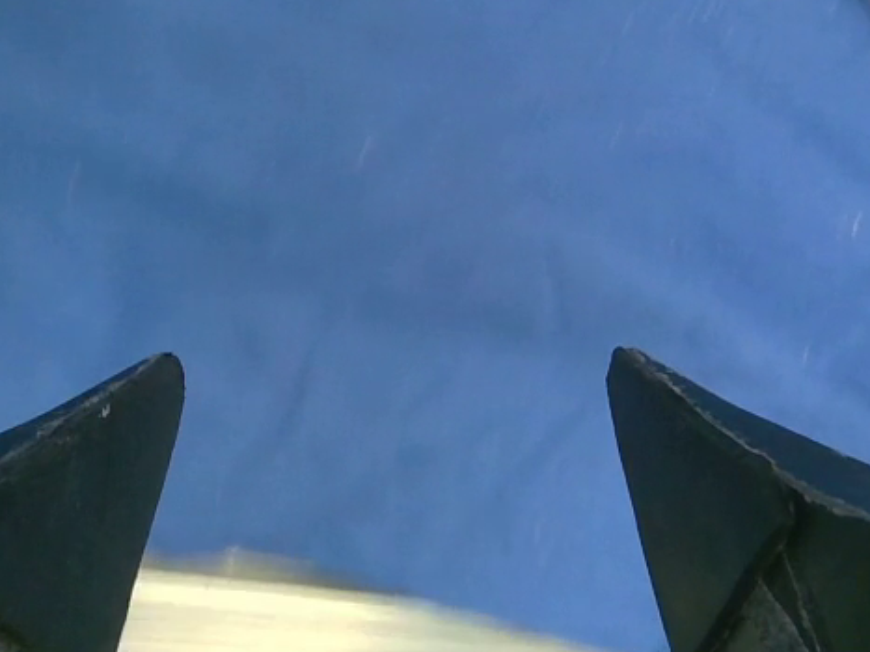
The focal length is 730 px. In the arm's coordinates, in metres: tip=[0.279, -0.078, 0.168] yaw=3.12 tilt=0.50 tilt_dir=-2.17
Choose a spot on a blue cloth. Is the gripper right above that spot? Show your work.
Blue cloth: at (380, 101)
Where the gripper would land: (297, 142)
Error right in the image ≈ 0.034 m
Error up in the image ≈ 0.015 m
Image right, in the arm's axes = (cos(yaw), sin(yaw)) = (cos(3.12), sin(3.12)) = (-1.000, 0.022)
Image up, in the arm's axes = (-sin(yaw), cos(yaw)) = (-0.022, -1.000)
Move = error right * image right + error up * image up = 0.034 * (-1.000, 0.022) + 0.015 * (-0.022, -1.000) = (-0.034, -0.014) m
Target = tip + move = (0.279, -0.078) + (-0.034, -0.014) = (0.245, -0.092) m
Distance to move = sqrt((-0.034)^2 + (-0.014)^2) = 0.037 m
Lined up (within 0.02 m)? 0.037 >= 0.02, so no
